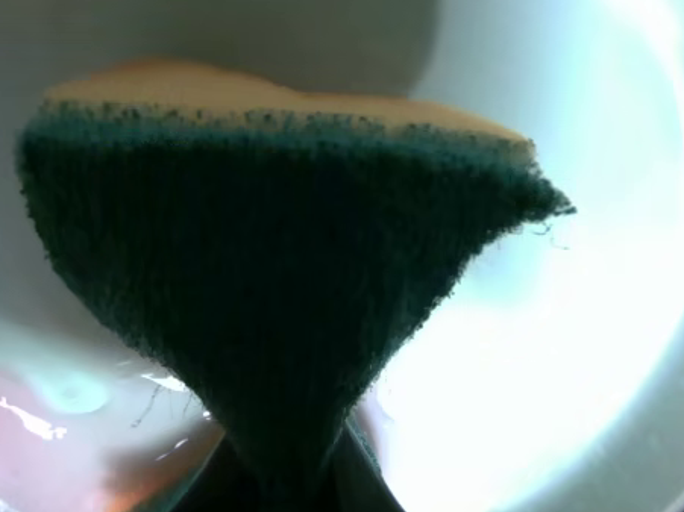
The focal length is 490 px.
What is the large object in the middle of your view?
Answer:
It is a sponge with a dark green scouring side.
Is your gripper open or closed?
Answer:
Closed, pinching something
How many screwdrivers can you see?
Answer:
None
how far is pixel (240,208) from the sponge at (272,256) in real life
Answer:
Straight line: 0.7 cm.
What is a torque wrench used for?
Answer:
It is used to tighten a nut or bolt to a specific torque.
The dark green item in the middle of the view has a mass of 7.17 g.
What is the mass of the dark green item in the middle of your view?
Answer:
7.17 g
